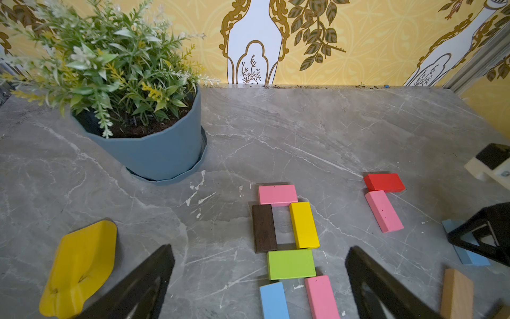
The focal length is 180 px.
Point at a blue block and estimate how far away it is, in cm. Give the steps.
Location: (277, 308)
Endpoints: (262, 304), (285, 300)
Size in the image = √((285 - 262)² + (304 - 300)²) = 23 px
True size ≈ 2.8 cm
Distance from the camera = focal length · true size / size in the image = 180 · 2.8 / 23 = 21.9 cm
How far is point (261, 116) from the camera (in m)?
0.396
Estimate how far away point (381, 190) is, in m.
0.306
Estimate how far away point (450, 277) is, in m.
0.249
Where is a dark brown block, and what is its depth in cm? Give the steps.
Location: (264, 234)
Endpoints: (253, 229), (274, 227)
Size in the image = √((274 - 253)² + (229 - 227)²) = 21 px
True size ≈ 3.0 cm
Distance from the camera = focal length · true size / size in the image = 180 · 3.0 / 21 = 25.7 cm
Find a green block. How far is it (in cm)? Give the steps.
Location: (289, 264)
Endpoints: (267, 265), (313, 262)
Size in the image = √((313 - 267)² + (265 - 262)²) = 46 px
True size ≈ 6.1 cm
Distance from the camera = focal length · true size / size in the image = 180 · 6.1 / 46 = 23.9 cm
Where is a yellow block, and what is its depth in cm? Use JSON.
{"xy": [303, 224], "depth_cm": 26.0}
